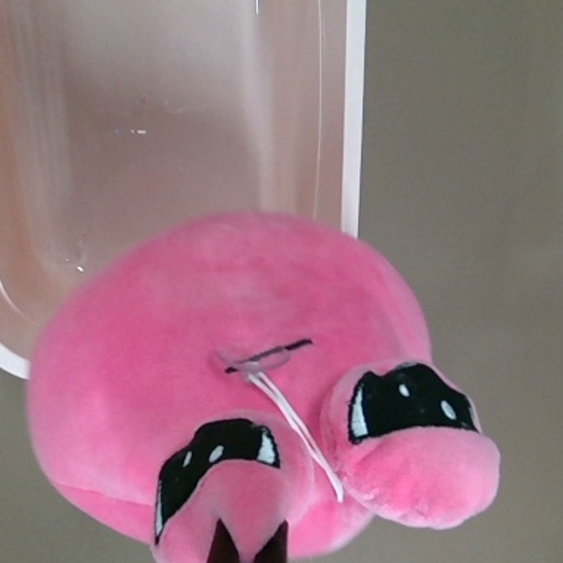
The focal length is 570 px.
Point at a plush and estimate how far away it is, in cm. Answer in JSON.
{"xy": [227, 386], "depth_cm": 19.2}
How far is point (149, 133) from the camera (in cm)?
43.2
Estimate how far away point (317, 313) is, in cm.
21.2
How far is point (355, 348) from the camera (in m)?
0.201
